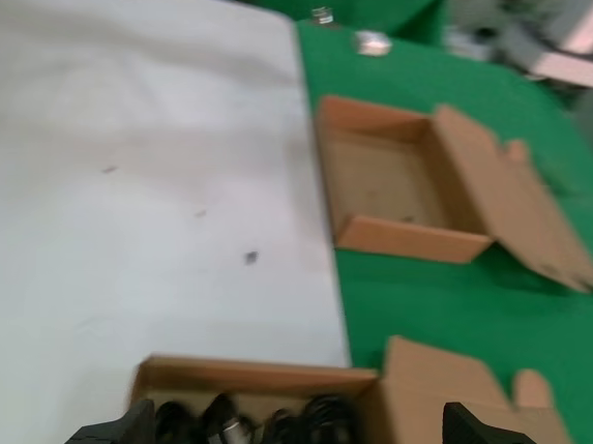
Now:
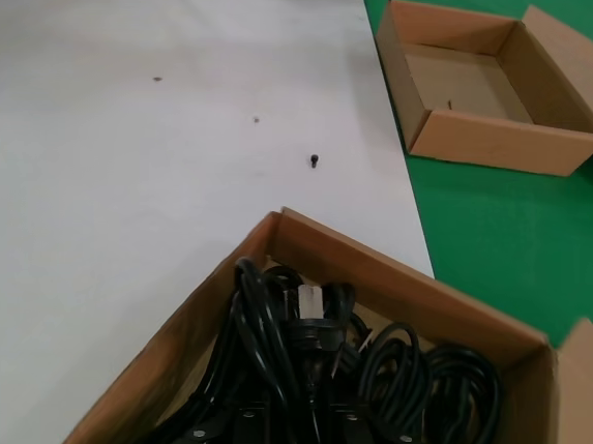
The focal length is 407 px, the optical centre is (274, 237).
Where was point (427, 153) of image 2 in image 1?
[352, 247]
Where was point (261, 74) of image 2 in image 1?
[206, 164]
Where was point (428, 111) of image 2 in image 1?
[350, 216]
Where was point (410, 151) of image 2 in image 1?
[337, 244]
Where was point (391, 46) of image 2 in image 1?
[324, 141]
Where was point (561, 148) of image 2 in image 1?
[459, 245]
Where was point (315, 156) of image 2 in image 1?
[253, 253]
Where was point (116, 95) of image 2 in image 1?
[68, 189]
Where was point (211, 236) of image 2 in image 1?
[156, 339]
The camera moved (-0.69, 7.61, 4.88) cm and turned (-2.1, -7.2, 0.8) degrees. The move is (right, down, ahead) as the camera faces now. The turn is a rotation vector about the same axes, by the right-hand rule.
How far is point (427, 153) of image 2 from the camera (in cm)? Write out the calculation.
Same point in image 1: (352, 247)
Lens distortion: small
Without the rotation = (352, 247) rotated by (2.1, 7.2, -0.8) degrees = (407, 231)
Shift in y = 231 - 153 = 78 px
Pixels from centre = 231 - 237 = -6 px
Depth = (focal length * move down - pixels from centre * move ahead) / shift = (407 * 7.61 - (-6) * 4.88) / 78 = (3097.27 - (-29.28)) / 78 = 3126.55 / 78 = 40.1 cm
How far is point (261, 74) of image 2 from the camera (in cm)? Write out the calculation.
Same point in image 1: (206, 164)
Lens distortion: small
Without the rotation = (206, 164) rotated by (2.1, 7.2, -0.8) degrees = (256, 150)
Shift in y = 150 - 74 = 76 px
Pixels from centre = 150 - 237 = -87 px
Depth = (focal length * move down - pixels from centre * move ahead) / shift = (407 * 7.61 - (-87) * 4.88) / 76 = (3097.27 - (-424.56)) / 76 = 3521.83 / 76 = 46.3 cm
